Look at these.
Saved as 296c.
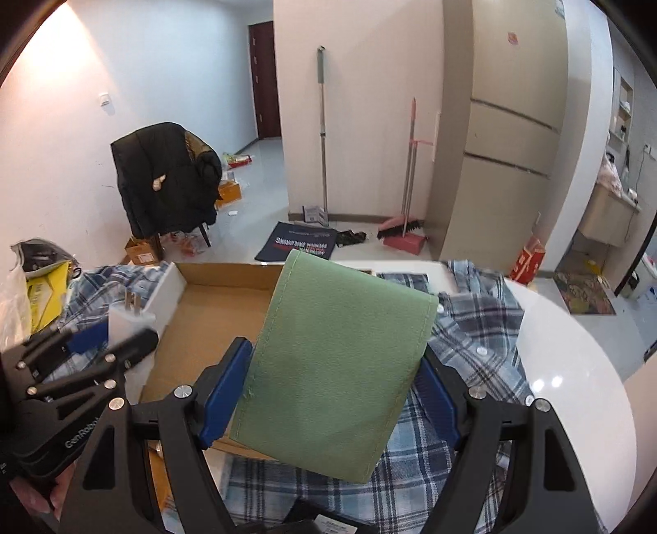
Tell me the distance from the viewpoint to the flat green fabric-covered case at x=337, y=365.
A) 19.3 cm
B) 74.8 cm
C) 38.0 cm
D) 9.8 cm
D
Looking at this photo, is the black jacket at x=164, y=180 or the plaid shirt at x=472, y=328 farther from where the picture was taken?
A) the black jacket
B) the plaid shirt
A
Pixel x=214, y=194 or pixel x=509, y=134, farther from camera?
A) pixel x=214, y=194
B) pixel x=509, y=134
A
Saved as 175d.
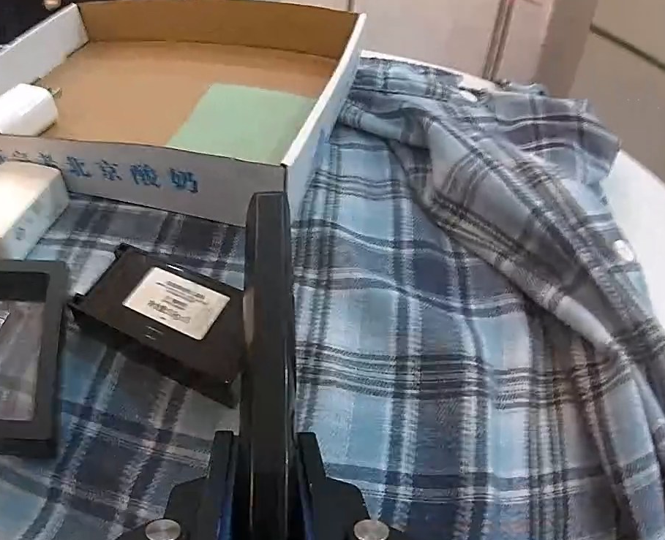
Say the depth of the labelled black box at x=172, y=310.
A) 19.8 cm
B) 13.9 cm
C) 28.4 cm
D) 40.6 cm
B
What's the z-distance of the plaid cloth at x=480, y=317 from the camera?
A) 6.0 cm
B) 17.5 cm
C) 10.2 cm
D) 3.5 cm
B
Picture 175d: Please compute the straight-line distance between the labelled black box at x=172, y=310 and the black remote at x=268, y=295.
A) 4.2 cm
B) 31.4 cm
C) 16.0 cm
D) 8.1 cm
A
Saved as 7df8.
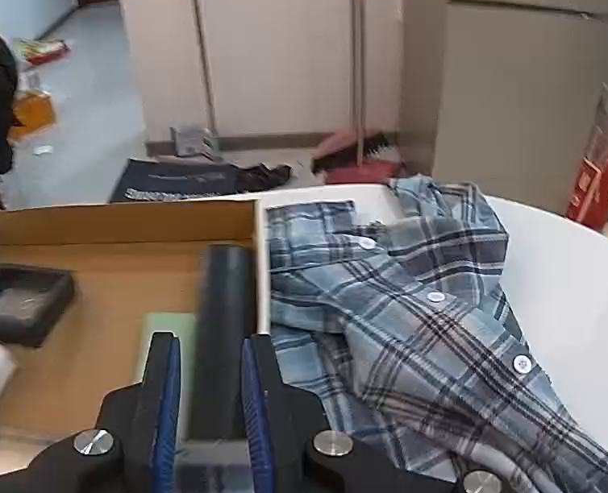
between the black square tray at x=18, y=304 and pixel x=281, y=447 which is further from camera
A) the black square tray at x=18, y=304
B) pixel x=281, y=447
A
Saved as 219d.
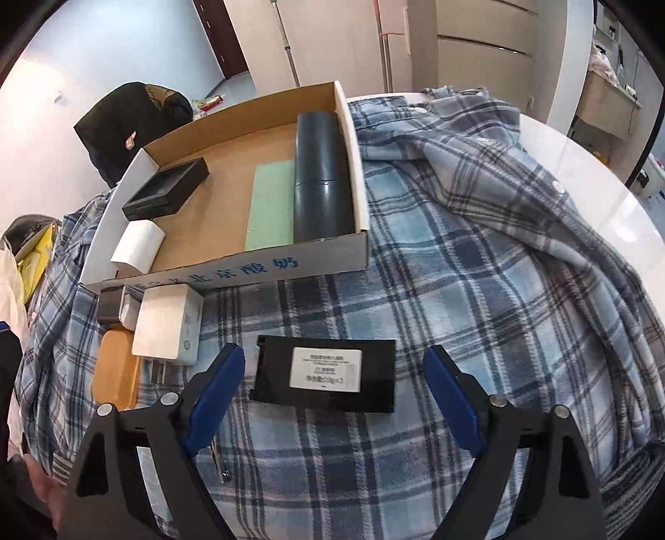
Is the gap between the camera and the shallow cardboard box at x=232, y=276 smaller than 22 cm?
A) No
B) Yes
B
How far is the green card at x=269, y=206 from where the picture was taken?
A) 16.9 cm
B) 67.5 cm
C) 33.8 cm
A
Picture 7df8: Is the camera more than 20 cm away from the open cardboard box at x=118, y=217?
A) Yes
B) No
A
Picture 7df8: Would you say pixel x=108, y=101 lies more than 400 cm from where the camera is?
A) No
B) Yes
A
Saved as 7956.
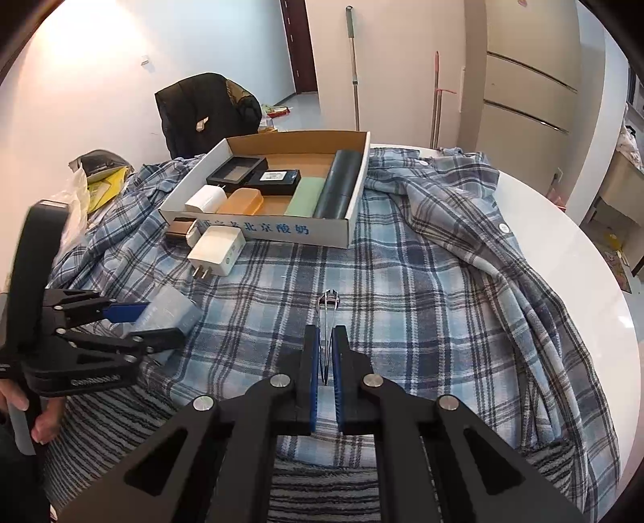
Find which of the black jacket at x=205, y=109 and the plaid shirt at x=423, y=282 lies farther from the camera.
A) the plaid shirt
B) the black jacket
B
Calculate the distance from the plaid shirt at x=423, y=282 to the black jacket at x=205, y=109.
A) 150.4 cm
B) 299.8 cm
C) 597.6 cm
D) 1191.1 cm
A
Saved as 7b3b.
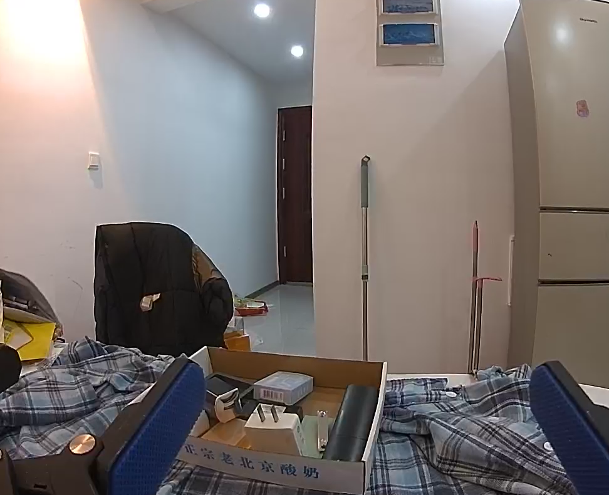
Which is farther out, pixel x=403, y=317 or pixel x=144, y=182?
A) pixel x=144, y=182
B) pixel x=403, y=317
A
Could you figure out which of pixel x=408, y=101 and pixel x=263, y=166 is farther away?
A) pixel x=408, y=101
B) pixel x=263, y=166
B
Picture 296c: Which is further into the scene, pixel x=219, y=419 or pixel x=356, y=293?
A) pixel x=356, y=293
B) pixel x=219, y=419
A
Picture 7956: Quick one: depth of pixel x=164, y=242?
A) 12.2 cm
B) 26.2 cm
B
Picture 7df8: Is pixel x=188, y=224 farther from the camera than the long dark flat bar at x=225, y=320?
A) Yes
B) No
A
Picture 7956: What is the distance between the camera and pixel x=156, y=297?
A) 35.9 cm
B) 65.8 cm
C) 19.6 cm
C
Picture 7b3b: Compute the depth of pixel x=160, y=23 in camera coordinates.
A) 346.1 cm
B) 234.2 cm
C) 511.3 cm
B
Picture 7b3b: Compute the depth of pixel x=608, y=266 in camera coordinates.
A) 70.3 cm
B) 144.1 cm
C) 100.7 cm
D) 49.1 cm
C
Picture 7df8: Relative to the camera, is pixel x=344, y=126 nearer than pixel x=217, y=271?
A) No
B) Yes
A
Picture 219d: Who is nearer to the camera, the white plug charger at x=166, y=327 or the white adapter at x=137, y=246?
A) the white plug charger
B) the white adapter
A
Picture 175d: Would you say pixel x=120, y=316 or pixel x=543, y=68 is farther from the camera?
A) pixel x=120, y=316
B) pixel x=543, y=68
B
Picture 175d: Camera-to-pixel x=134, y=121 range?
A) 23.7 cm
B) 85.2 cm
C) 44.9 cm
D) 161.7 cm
A
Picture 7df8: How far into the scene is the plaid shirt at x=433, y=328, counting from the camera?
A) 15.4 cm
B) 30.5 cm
B
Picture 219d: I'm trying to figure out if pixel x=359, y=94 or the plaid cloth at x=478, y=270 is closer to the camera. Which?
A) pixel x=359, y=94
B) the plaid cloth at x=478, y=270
B
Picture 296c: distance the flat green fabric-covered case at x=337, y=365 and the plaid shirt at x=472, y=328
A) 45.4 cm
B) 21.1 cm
B
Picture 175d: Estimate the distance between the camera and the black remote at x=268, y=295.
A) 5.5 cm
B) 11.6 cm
B
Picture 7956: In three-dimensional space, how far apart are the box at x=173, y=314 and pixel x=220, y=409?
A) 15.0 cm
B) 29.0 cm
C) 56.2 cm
A
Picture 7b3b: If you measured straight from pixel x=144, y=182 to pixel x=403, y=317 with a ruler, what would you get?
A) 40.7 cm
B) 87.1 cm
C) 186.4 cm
C
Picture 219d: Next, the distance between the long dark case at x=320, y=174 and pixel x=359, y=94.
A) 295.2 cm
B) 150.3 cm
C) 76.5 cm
B
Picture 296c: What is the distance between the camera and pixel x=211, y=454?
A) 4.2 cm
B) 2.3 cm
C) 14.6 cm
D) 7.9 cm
C
